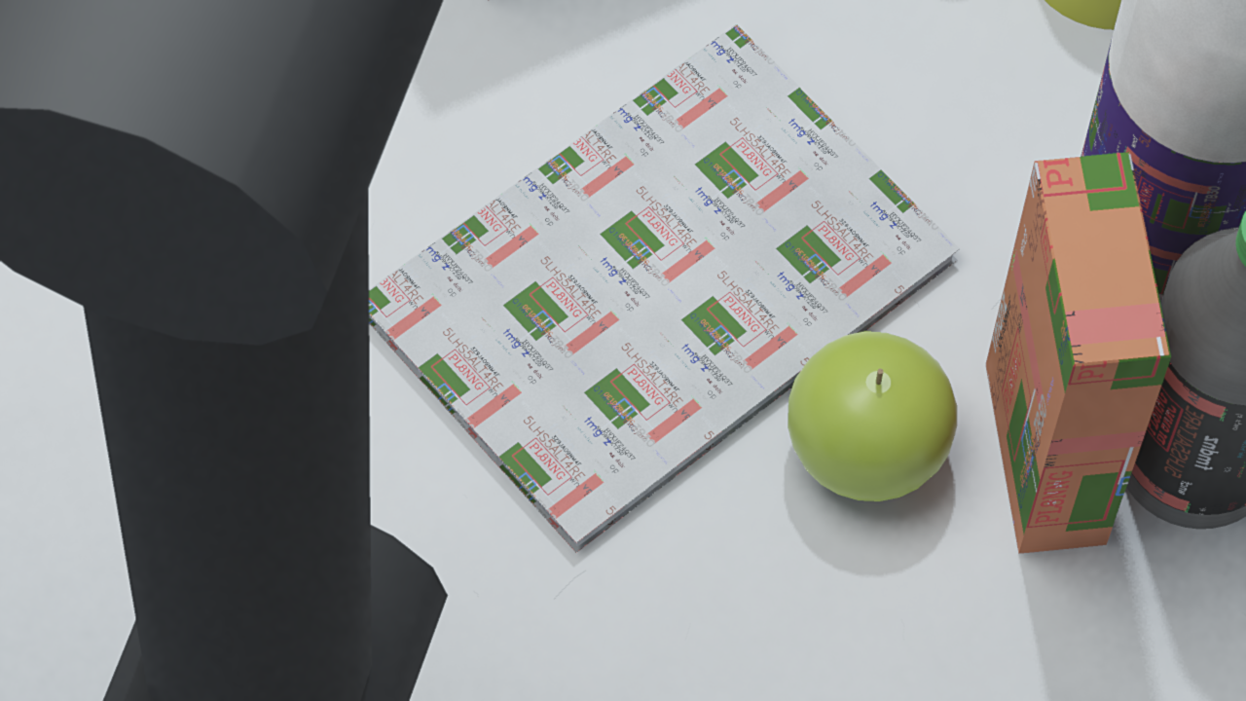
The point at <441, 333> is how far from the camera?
approximately 1.53 m
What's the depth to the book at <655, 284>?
approximately 1.55 m
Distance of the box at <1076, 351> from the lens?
approximately 1.35 m
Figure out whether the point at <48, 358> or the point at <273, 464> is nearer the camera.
the point at <273, 464>
